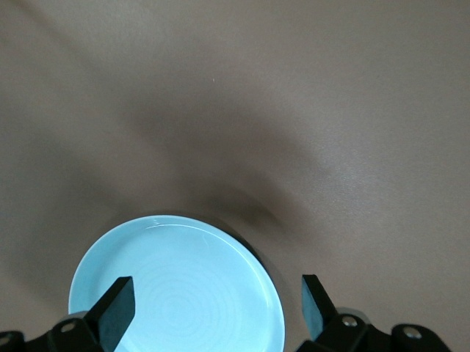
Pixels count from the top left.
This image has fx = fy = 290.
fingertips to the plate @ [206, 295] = 8.7 cm.
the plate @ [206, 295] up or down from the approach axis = Down.
